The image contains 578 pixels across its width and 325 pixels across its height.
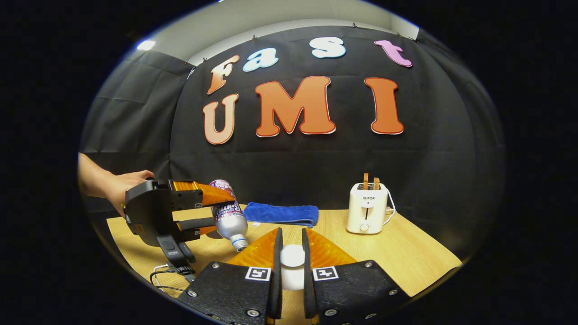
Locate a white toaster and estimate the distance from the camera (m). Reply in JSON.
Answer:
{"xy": [366, 213], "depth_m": 0.348}

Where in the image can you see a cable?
[164, 271]

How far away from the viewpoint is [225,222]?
207mm

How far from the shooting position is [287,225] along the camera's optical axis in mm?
484

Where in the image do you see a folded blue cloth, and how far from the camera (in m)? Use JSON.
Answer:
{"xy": [283, 213], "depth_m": 0.544}

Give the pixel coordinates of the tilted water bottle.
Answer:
[229, 220]

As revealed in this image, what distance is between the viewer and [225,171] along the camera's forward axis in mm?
699

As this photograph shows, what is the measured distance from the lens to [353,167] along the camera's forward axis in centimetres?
53.5

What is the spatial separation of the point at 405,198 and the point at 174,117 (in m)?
1.607

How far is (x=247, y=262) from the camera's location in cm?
7.8

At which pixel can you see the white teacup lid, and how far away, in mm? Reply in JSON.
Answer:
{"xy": [291, 262], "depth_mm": 87}

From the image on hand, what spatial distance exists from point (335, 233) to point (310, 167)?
1.016 feet

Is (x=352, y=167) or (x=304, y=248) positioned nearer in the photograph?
(x=304, y=248)

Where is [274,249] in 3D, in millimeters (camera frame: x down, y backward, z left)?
(78, -99, 13)

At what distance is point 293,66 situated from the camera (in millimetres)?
554

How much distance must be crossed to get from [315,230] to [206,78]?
124.6 cm

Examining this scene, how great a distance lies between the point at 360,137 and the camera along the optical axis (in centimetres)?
50.6

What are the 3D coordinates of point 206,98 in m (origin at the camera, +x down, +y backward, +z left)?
(-0.506, -0.717, 0.550)

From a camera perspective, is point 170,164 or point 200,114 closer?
point 200,114

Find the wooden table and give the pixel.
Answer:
[406,253]

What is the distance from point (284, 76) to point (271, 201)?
0.692 metres

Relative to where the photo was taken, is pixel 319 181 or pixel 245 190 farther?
pixel 245 190

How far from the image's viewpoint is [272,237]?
123 mm
